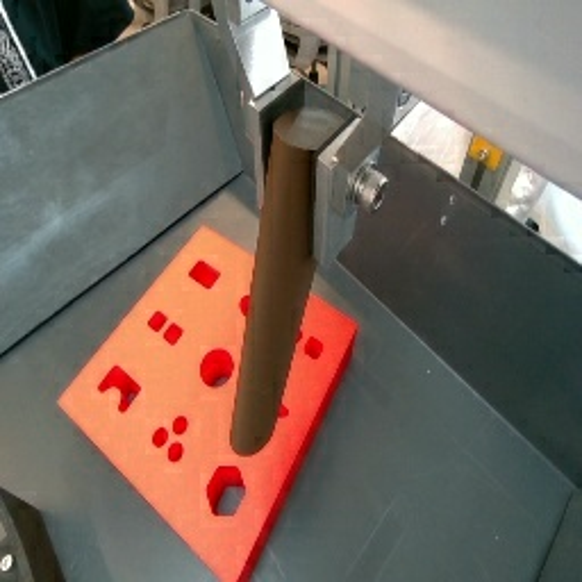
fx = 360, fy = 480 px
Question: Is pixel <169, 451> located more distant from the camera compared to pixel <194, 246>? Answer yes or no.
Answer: No

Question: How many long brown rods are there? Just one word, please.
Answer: One

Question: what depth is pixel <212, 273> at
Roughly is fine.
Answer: Approx. 45 centimeters

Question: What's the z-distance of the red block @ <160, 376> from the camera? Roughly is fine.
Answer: Approx. 37 centimeters

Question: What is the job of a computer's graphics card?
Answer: It produces the images that are shown on the screen.

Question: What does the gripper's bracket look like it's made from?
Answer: It looks like it is made of silvery metal.

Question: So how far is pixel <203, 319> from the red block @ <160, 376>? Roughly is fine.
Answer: Approx. 7 centimeters

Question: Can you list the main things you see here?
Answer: A brown rod, a metal gripper, a board with holes and a grey bin.

